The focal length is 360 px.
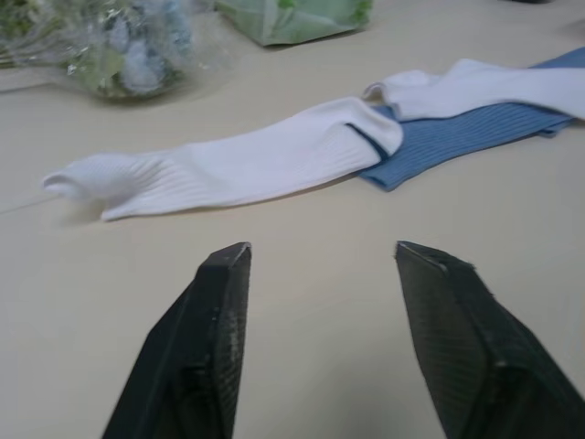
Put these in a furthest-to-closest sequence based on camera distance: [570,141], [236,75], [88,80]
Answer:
[236,75]
[88,80]
[570,141]

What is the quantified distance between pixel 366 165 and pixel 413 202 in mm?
36

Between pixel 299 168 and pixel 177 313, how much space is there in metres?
0.170

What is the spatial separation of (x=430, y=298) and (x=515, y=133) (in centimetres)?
22.2

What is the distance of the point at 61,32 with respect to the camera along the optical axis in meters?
0.288

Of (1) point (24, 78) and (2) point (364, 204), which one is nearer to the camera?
(2) point (364, 204)

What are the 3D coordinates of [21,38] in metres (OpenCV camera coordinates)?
(-0.251, -0.167, 0.334)

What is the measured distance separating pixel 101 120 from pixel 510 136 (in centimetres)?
31.4

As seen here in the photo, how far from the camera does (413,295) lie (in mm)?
87

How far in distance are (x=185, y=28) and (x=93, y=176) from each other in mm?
184

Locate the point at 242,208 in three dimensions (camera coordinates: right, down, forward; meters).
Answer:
(-0.028, -0.006, 0.208)

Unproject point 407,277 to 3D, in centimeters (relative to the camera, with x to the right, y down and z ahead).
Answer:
(2.9, 1.5, 9.1)

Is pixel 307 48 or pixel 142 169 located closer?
pixel 142 169

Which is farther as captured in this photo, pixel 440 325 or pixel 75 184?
pixel 75 184

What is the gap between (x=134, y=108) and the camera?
1.029 feet

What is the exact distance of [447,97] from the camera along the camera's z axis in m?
0.271

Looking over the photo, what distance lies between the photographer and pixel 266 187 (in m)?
0.216

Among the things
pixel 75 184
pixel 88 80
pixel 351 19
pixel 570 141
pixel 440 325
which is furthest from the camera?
pixel 351 19

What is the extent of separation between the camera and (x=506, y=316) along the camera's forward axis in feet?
0.204

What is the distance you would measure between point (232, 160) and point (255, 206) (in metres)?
0.045

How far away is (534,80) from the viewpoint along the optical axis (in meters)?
0.269

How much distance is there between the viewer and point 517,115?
0.826 ft

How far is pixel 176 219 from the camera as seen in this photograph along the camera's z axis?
0.204 m
